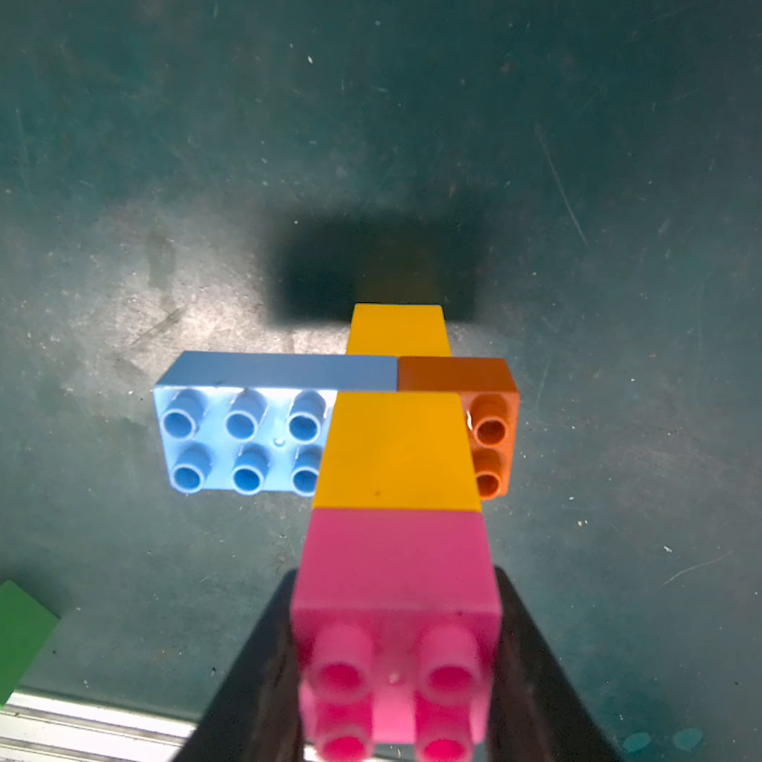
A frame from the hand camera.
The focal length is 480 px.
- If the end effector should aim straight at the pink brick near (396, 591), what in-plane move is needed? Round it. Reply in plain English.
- 0.00 metres right and 0.02 metres up, then it's aligned.
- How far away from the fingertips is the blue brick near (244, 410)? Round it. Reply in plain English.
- About 0.05 metres straight-line.
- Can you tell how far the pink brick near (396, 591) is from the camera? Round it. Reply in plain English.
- It's about 0.07 metres away.
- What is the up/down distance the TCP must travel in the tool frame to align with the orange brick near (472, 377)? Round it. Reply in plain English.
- 0.02 metres up relative to the gripper axis.
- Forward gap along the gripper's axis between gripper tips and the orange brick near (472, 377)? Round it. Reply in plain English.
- Approx. 0.04 metres.
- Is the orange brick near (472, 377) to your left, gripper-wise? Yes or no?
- No
